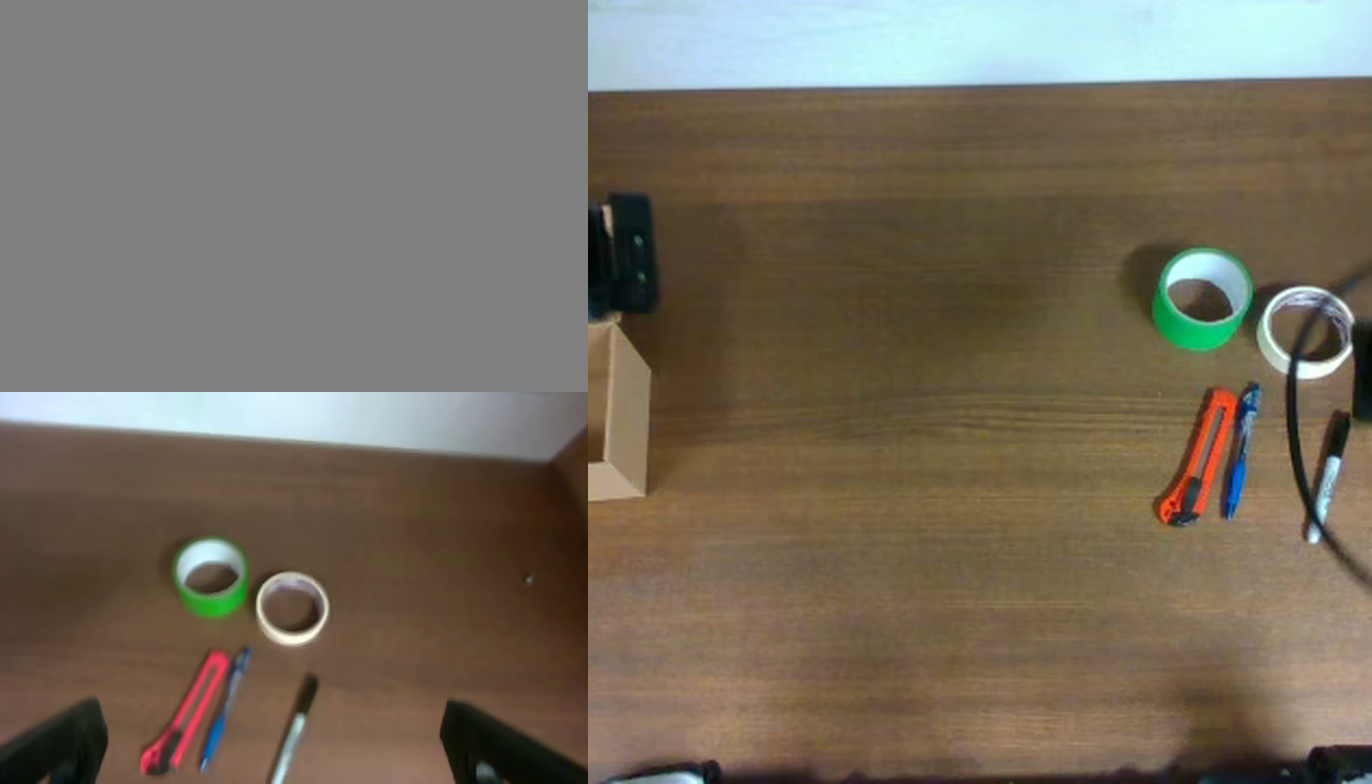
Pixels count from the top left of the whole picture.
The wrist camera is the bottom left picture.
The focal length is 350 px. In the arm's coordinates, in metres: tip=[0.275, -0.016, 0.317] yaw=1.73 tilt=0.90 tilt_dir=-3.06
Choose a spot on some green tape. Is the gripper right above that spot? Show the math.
Green tape: at (211, 577)
Spot straight below the gripper: (249, 753)
Gap right in the image ≈ -0.059 m
Gap up in the image ≈ 0.217 m
Image right, in the arm's axes = (cos(yaw), sin(yaw)) = (cos(1.73), sin(1.73)) = (-0.159, 0.987)
Image up, in the arm's axes = (-sin(yaw), cos(yaw)) = (-0.987, -0.159)
Move = gap right × image right + gap up × image up = -0.059 × (-0.159, 0.987) + 0.217 × (-0.987, -0.159) = (-0.205, -0.093) m
Target = tip + move = (0.275, -0.016) + (-0.205, -0.093) = (0.070, -0.109) m
Length of the move = √((-0.205)² + (-0.093)²) = 0.225 m
Lined up (within 0.02 m)? 0.225 ≥ 0.02, so no
